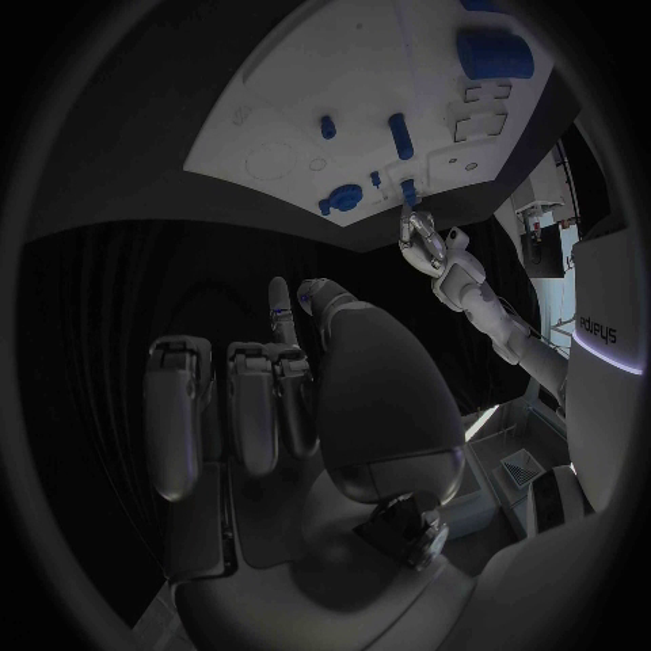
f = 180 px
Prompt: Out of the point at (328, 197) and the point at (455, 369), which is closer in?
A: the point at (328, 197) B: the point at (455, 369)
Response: A

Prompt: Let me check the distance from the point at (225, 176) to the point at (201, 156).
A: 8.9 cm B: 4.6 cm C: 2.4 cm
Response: B

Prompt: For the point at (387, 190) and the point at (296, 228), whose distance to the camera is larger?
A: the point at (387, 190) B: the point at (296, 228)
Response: B

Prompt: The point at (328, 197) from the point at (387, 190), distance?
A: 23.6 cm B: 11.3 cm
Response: B

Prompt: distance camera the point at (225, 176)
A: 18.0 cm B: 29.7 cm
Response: A

